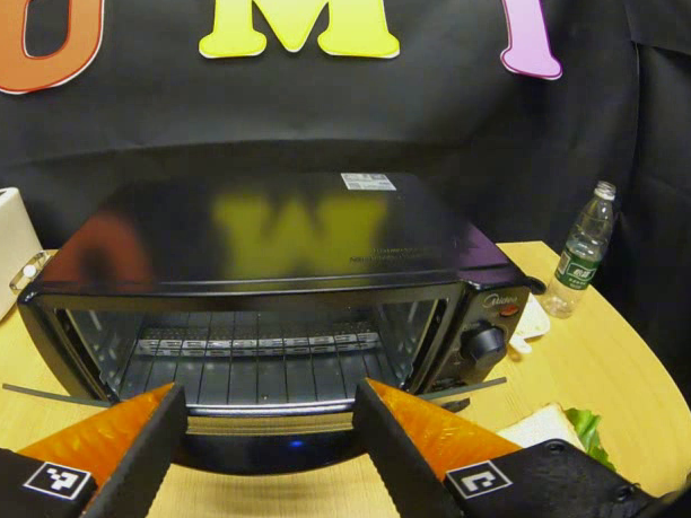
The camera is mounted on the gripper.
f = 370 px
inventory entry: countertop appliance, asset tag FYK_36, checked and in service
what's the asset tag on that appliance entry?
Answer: it's FYK_36
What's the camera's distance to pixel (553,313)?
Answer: That's 43.3 centimeters.
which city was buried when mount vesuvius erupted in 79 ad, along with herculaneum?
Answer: pompeii was buried in that eruption.
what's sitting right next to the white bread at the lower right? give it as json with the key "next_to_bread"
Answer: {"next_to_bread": "a leafy piece of lettuce"}
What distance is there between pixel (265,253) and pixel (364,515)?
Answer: Around 24.2 centimeters, point to point.
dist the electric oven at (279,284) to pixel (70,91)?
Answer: That's roughly 54.2 centimeters.
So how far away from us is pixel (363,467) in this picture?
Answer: Depth: 25.7 centimeters.
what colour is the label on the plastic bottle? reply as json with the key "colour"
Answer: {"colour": "green"}
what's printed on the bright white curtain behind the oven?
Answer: the backdrop behind the oven is actually black, not white, with big colourful letters on it.
